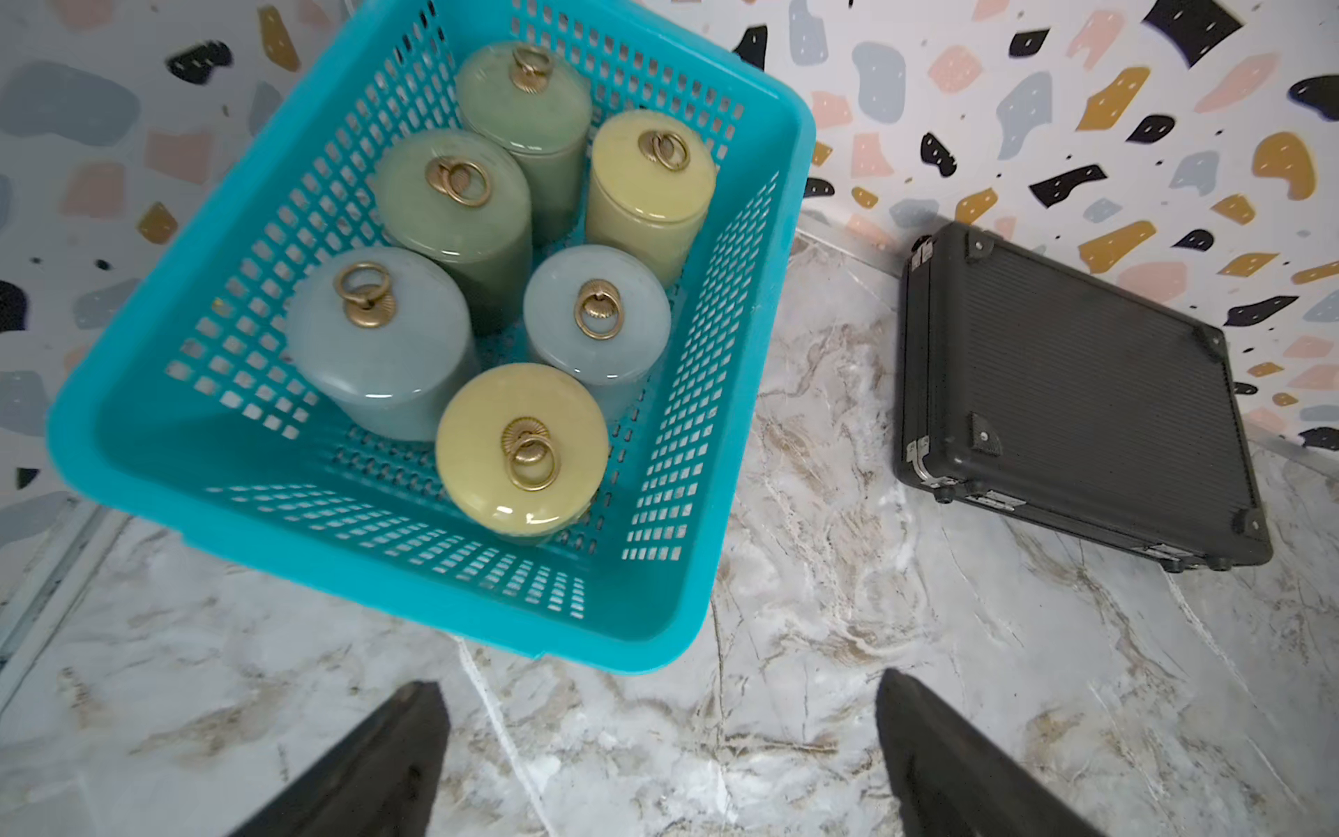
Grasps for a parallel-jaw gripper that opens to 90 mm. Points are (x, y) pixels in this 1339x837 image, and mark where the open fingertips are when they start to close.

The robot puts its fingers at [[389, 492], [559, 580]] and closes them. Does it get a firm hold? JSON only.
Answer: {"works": false, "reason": "slips"}

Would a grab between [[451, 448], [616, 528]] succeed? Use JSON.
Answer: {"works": false, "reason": "finger_hits_object"}

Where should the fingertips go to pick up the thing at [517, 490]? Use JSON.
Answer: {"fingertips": [[506, 331], [660, 388]]}

